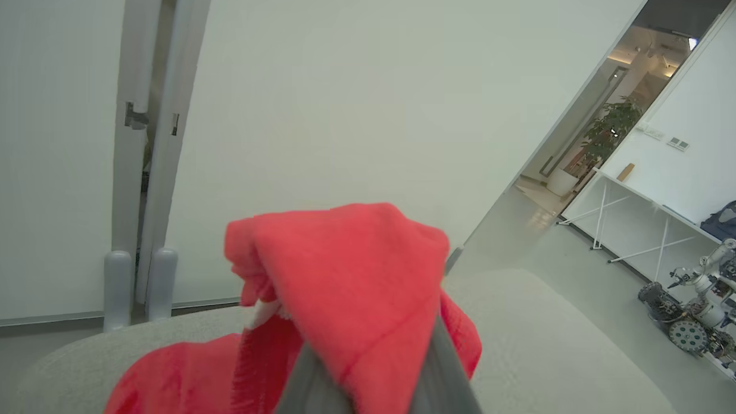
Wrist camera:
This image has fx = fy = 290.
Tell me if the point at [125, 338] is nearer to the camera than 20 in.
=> yes
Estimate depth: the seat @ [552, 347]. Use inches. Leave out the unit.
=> 23.9
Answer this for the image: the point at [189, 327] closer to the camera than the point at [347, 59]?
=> yes
